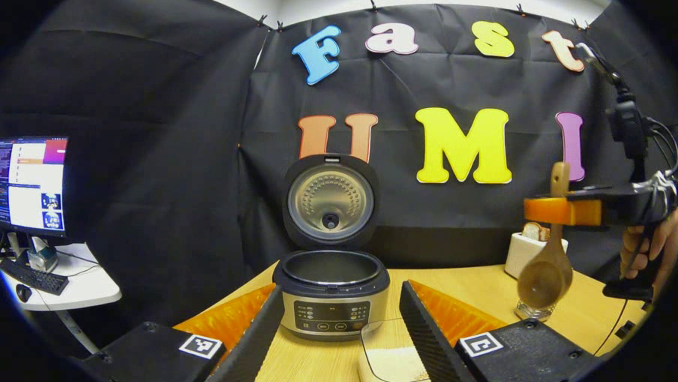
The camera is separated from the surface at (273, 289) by 6 inches.
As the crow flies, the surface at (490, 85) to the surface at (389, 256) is 32 inches.
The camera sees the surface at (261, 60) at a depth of 40 inches.
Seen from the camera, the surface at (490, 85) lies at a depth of 26 inches.
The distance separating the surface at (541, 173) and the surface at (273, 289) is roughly 35 inches.
